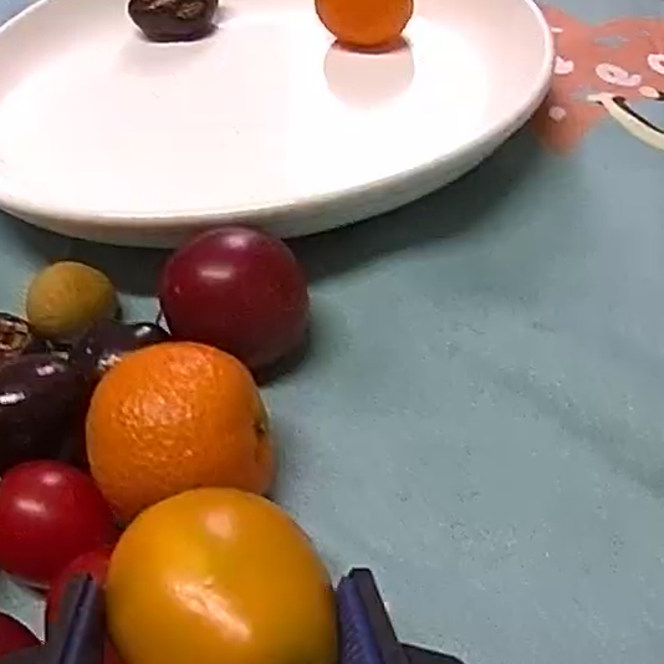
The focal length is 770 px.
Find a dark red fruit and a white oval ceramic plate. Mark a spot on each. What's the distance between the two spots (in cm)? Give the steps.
Dark red fruit: at (231, 285), depth: about 19.6 cm
White oval ceramic plate: at (72, 123), depth: about 31.4 cm
Offset across the image: about 11.4 cm
Depth offset = 31.4 - 19.6 = 11.8 cm
Distance = sqrt(offset across the image^2 + depth offset^2) = sqrt(11.4^2 + 11.8^2) = 16.4 cm
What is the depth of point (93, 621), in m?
0.108
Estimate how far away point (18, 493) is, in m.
0.175
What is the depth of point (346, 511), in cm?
18.4
